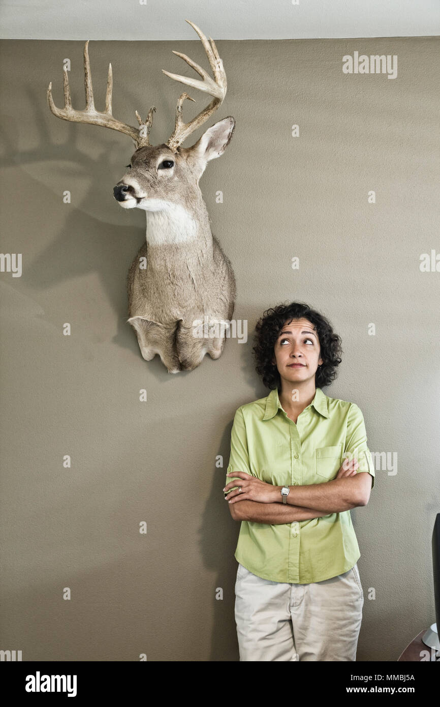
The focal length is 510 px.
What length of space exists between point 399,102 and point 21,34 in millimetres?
1699

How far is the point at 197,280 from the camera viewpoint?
2.07 metres

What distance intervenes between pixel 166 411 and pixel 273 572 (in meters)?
0.77

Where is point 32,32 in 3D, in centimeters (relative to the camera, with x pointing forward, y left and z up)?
(228, 83, 142)

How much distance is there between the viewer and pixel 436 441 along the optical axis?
218 centimetres

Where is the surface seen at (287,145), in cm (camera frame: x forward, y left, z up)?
(226, -30, 91)

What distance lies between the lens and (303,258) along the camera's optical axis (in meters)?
2.23

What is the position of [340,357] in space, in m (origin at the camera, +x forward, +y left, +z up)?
(2.19, -0.52, -0.02)

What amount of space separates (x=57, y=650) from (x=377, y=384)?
1.75 metres

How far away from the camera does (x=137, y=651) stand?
2135mm

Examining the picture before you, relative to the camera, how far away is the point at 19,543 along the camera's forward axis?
2.20m

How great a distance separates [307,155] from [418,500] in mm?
1558

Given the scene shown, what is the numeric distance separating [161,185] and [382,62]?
1.21m

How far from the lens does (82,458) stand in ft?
7.28

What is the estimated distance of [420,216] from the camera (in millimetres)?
2234

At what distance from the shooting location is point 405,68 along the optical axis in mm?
2266

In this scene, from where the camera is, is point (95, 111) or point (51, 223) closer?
point (95, 111)

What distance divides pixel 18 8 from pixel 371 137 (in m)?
1.58

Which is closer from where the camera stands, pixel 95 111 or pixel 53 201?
pixel 95 111
